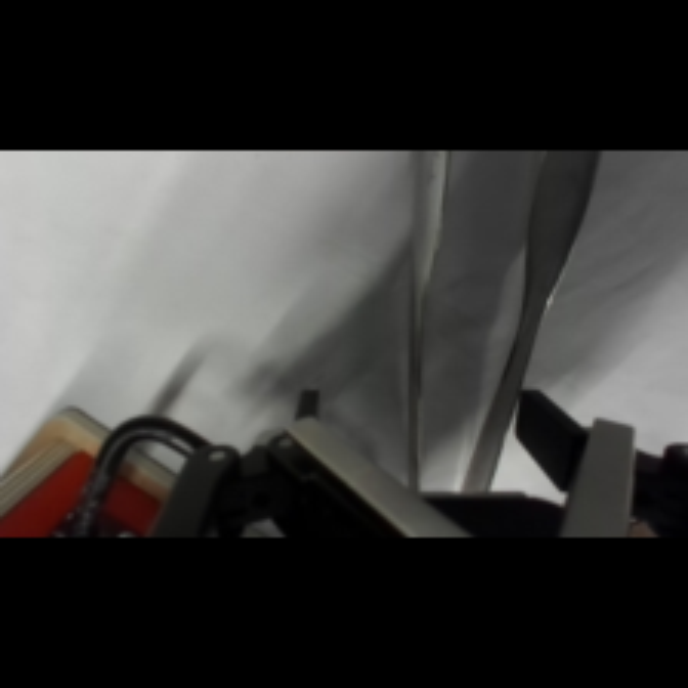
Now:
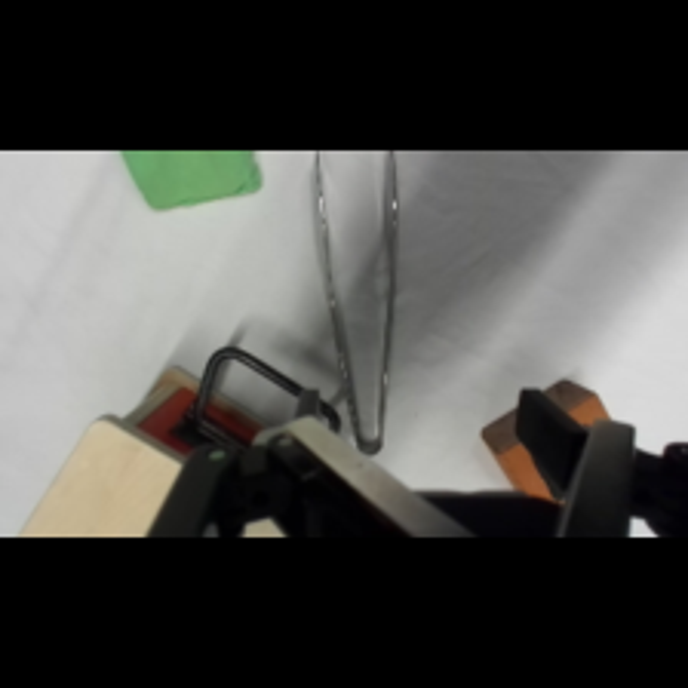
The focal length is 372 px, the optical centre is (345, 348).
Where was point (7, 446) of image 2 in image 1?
out of view
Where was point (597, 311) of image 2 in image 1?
out of view
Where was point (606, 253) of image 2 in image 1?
out of view
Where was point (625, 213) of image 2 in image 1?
out of view
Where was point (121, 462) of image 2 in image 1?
out of view
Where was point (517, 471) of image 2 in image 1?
out of view
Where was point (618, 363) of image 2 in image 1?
out of view
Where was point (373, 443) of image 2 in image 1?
hidden
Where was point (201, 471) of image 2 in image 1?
on the gripper
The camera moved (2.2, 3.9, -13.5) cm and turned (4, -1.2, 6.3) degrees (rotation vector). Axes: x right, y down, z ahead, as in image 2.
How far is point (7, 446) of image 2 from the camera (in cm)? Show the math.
In image 1: out of view, so can't triangulate
Depth by eye ~ 31.6 cm
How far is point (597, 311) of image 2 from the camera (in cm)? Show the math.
In image 1: out of view, so can't triangulate
Depth by eye ~ 31.9 cm
